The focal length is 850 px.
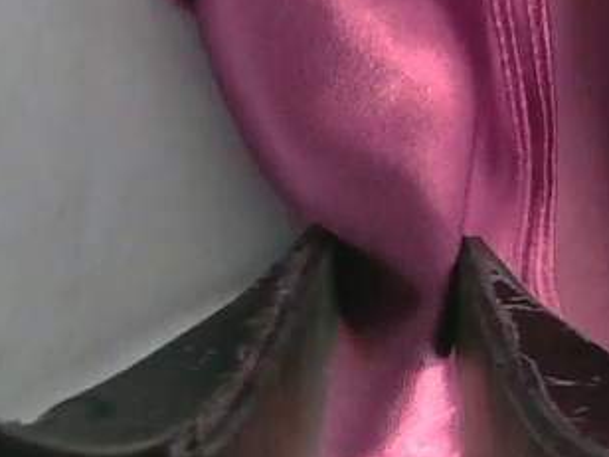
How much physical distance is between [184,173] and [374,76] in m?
0.031

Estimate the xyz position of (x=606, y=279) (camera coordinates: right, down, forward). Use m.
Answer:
(0.072, 0.012, 0.198)

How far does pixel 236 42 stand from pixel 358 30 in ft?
0.060

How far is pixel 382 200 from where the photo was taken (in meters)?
0.133

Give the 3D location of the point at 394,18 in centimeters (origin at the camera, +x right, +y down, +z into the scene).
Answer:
(1.4, -3.2, 12.6)

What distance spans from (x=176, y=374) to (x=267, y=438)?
1.2cm

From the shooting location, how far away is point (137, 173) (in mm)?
118

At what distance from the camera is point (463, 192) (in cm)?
14.6

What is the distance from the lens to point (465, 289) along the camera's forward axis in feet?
0.367

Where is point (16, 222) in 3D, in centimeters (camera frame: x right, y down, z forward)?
(-3.5, -0.1, 10.8)

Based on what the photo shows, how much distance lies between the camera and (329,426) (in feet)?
0.505

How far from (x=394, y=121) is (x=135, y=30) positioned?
41mm

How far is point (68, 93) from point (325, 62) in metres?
0.035

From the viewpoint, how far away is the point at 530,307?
0.341 feet

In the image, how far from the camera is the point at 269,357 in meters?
0.092

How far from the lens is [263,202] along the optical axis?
0.455 feet

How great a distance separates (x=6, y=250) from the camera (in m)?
0.109

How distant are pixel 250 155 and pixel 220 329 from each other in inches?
1.51

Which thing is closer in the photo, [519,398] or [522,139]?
[519,398]
